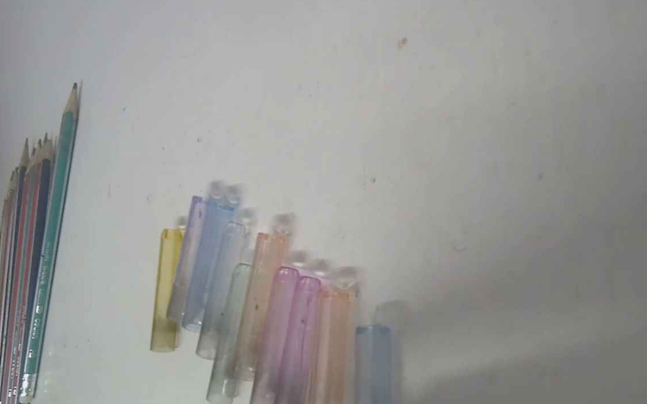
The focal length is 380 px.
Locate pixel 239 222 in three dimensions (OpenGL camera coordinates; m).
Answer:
(-0.032, -0.008, -0.145)

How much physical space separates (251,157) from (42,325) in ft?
0.622

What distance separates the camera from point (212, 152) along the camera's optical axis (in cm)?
15.9

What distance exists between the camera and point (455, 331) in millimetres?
98

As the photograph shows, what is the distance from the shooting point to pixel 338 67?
132 mm

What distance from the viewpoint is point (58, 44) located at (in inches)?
10.14

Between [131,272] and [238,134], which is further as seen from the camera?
[131,272]

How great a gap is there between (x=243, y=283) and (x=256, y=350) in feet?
0.076

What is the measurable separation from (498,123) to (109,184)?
188 millimetres

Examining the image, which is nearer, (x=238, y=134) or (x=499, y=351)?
(x=499, y=351)

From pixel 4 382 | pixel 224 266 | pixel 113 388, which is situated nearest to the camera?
pixel 224 266

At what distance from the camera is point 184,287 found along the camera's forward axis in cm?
15.2

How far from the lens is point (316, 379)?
0.115 meters

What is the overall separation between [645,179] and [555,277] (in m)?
0.025

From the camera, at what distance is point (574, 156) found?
0.305 feet

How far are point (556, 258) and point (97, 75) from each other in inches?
9.44

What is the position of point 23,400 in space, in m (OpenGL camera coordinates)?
(-0.193, -0.118, -0.218)

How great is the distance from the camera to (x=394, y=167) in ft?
0.378

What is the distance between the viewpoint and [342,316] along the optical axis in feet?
0.376

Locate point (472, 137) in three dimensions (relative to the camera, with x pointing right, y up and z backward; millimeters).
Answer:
(38, 15, -105)

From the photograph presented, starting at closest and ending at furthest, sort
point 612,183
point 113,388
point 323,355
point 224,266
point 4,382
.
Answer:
1. point 612,183
2. point 323,355
3. point 224,266
4. point 113,388
5. point 4,382

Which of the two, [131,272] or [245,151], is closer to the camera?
[245,151]
